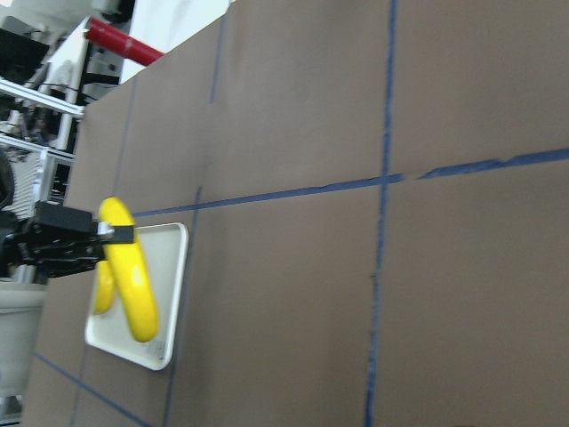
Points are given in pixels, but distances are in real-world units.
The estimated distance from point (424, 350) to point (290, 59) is 18.7 inches.
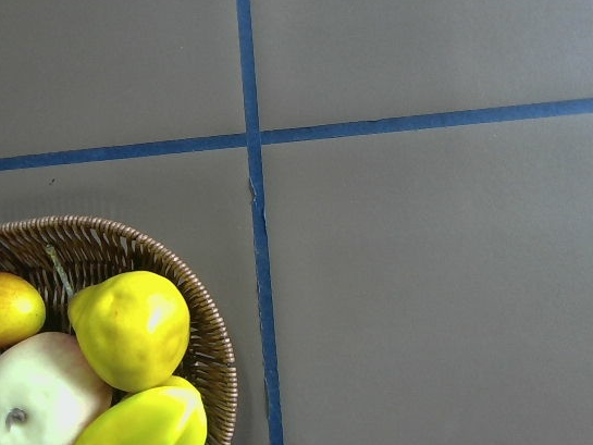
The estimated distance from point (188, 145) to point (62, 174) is 4.0 inches.
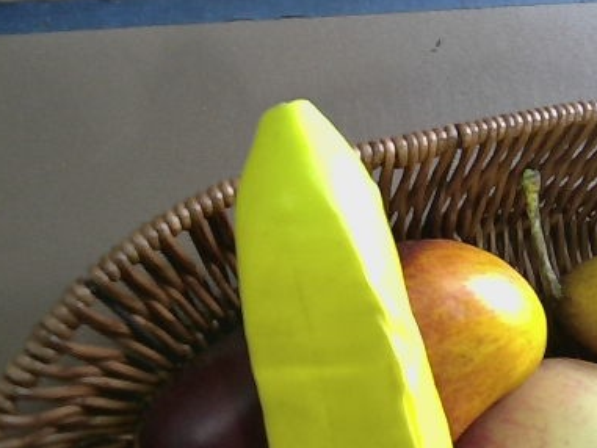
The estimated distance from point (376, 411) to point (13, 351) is 4.9 inches.
